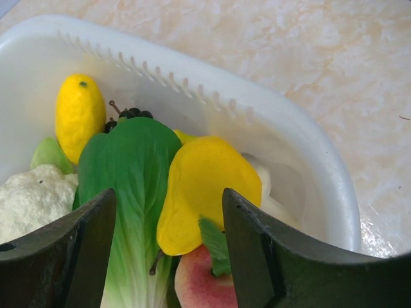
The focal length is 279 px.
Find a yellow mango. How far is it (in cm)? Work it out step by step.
Pixel: (209, 188)
Opposite edges: (160, 216), (245, 158)
Span in the image = √((245 - 160)² + (216 - 158)²) = 103 px
True span ≈ 6.9 cm
Depth = focal length · true span / span in the image = 279 · 6.9 / 103 = 18.7 cm
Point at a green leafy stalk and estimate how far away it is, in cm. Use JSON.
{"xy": [129, 167], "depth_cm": 21.6}
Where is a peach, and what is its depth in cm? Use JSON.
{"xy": [203, 283], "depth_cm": 18.5}
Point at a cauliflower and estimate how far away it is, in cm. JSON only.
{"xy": [27, 202], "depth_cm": 28.1}
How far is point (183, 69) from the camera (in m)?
0.180
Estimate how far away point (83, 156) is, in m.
0.253
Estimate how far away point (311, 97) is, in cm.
29.3
